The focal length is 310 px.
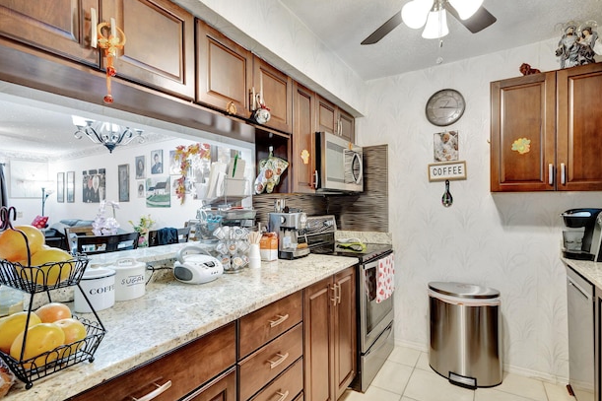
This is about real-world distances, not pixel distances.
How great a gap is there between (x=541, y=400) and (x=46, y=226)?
2.99 m

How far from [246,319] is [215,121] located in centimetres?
105

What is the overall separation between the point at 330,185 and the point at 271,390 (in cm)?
144

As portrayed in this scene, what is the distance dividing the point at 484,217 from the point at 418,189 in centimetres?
55

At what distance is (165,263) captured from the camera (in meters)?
1.62

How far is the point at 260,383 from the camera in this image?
1.26 metres

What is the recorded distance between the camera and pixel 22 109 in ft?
4.03

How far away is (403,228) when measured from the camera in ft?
9.27

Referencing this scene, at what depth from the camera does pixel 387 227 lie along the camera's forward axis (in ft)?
9.45

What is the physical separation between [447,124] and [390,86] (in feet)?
2.09

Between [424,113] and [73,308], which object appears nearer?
[73,308]

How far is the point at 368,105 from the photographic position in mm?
3014

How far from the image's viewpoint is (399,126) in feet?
9.34

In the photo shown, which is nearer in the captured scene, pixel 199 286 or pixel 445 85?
pixel 199 286

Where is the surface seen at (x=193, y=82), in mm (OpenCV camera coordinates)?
(-483, -531, 1408)

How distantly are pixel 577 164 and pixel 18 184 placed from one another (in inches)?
115

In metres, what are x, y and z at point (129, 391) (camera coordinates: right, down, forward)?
(-0.45, 0.50, 0.81)

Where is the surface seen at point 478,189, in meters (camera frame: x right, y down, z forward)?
(1.41, -0.09, 2.52)

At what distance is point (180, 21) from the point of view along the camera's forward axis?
53.2 inches

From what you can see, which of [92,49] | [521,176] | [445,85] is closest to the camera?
[92,49]

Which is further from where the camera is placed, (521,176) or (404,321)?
(404,321)

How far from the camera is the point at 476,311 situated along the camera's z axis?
2.20m

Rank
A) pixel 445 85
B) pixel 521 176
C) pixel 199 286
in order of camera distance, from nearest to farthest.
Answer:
pixel 199 286, pixel 521 176, pixel 445 85
